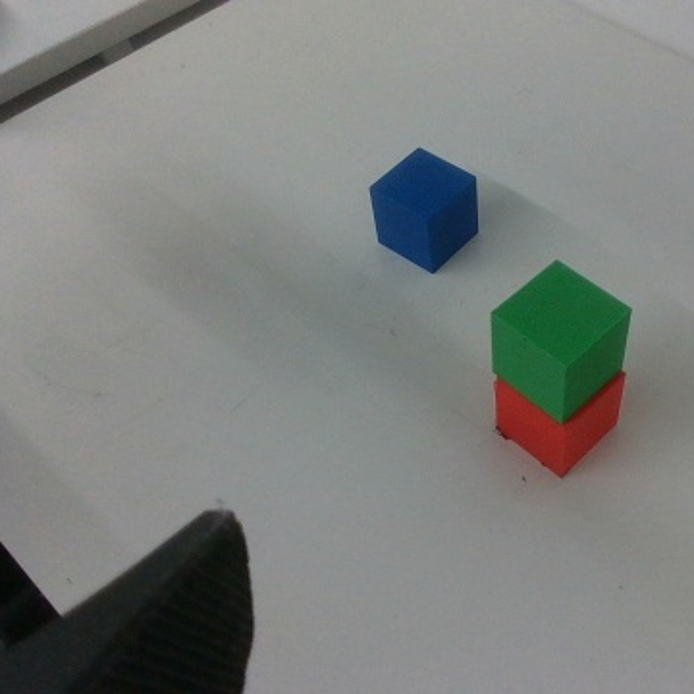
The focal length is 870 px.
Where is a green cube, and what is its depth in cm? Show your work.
Location: (563, 320)
Opposite edges: (508, 299), (610, 378)
Size in pixels = √((610 - 508)² + (378 - 299)²) = 129 px
Real size ≈ 6.8 cm
Distance from the camera = focal length × real size / size in pixels = 870 × 6.8 / 129 = 45.9 cm
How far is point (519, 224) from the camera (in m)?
0.610
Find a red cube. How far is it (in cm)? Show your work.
Location: (558, 442)
Opposite edges: (499, 428), (616, 422)
Size in pixels = √((616 - 499)² + (428 - 422)²) = 117 px
Real size ≈ 6.6 cm
Distance from the camera = focal length × real size / size in pixels = 870 × 6.6 / 117 = 49.1 cm
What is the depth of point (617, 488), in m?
0.480
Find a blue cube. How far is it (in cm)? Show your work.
Location: (425, 209)
Opposite edges: (387, 246), (461, 172)
Size in pixels = √((461 - 387)² + (246 - 172)²) = 105 px
Real size ≈ 7.0 cm
Distance from the camera = focal length × real size / size in pixels = 870 × 7.0 / 105 = 58.0 cm
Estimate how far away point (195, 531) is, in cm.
10.7
